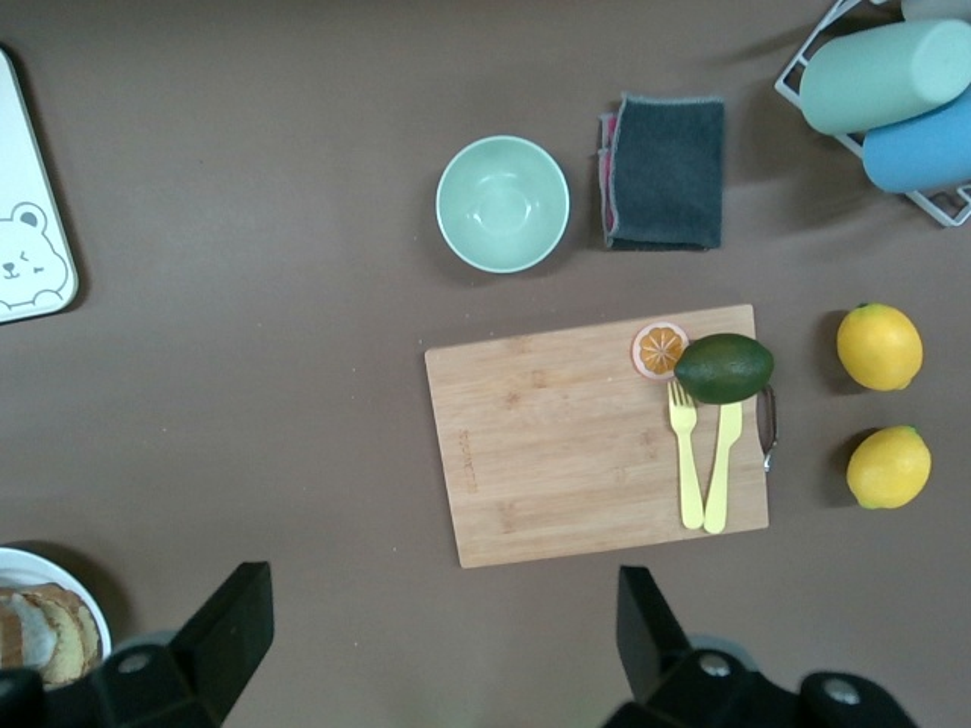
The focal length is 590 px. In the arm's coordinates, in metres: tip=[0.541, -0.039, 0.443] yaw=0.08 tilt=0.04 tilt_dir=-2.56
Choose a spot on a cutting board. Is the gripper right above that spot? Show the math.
Cutting board: pixel (557, 443)
Spot straight below the gripper: (489, 367)
Offset right in the image ≈ 0.069 m
Offset up in the image ≈ -0.079 m
Image right, in the arm's axes = (cos(yaw), sin(yaw)) = (cos(0.08), sin(0.08)) = (0.997, 0.080)
Image up, in the arm's axes = (-sin(yaw), cos(yaw)) = (-0.080, 0.997)
Move = offset right × image right + offset up × image up = 0.069 × (0.997, 0.080) + (-0.079) × (-0.080, 0.997) = (0.075, -0.073) m
Goal = tip + move = (0.541, -0.039) + (0.075, -0.073) = (0.616, -0.112) m
Distance to move = √(0.075² + (-0.073)²) = 0.105 m
Lined up (within 0.02 m)? 0.105 ≥ 0.02, so no
